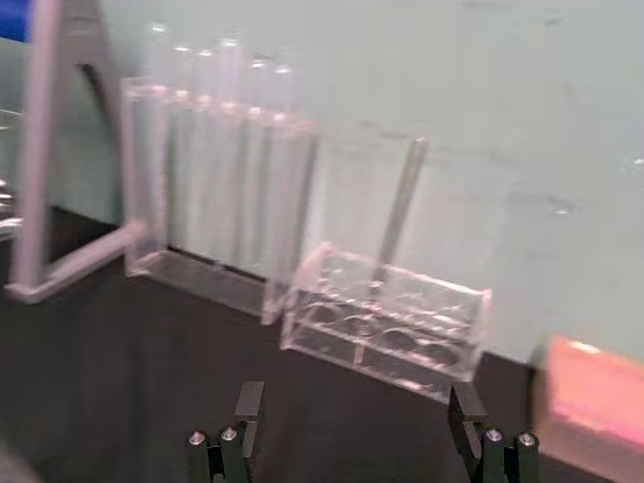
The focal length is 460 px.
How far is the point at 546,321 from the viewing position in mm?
401

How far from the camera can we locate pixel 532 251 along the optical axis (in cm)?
38.3

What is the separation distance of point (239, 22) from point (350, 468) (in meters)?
0.368

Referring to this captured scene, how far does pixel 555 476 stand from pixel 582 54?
30.1 centimetres

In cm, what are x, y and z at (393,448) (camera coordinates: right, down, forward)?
(5.1, 14.7, 32.0)

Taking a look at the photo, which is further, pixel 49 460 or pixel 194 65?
pixel 194 65

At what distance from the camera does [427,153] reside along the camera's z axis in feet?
1.263

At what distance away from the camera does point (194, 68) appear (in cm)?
37.9

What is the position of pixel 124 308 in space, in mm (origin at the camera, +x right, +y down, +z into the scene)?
(-175, 60, 412)

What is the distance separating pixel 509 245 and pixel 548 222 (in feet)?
0.122

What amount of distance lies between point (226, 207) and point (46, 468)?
0.272 metres

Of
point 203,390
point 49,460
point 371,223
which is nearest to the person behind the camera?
point 49,460

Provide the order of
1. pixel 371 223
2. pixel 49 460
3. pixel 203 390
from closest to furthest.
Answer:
pixel 49 460 → pixel 203 390 → pixel 371 223

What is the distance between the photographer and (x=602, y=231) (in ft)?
1.169

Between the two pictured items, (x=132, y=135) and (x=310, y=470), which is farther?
(x=132, y=135)

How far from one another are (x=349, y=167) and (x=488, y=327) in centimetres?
19.7

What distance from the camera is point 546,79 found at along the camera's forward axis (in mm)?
332

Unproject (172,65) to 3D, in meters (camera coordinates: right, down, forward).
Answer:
(-0.124, -0.146, 0.386)

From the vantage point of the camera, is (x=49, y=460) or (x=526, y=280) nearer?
(x=49, y=460)

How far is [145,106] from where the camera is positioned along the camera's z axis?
1.330ft

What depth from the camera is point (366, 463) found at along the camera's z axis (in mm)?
307

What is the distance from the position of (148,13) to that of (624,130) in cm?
41.7

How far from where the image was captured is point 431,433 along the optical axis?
0.335 m
